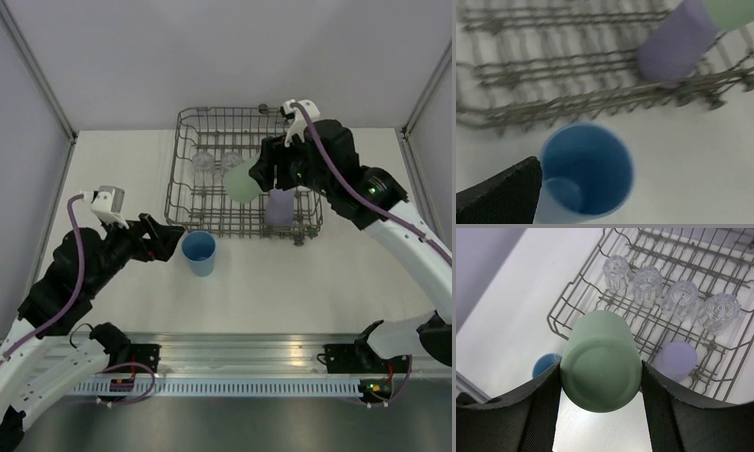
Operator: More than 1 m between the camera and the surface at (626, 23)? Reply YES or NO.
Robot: NO.
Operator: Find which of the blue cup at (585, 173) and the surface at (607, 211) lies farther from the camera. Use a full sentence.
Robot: Looking at the blue cup at (585, 173) and the surface at (607, 211), the one further back is the blue cup at (585, 173).
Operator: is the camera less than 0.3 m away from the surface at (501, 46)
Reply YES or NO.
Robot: NO.
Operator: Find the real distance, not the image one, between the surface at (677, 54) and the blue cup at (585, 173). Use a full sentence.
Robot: The straight-line distance between the surface at (677, 54) and the blue cup at (585, 173) is 0.200 m.
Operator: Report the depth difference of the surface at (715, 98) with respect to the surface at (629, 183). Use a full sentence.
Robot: Depth-wise, the surface at (715, 98) exceeds the surface at (629, 183) by 0.201 m.
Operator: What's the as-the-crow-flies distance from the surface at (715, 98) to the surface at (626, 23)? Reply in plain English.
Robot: Straight-line distance, the surface at (715, 98) to the surface at (626, 23): 0.182 m.
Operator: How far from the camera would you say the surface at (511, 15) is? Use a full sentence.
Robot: Along the camera's viewing axis, the surface at (511, 15) is 0.518 m out.
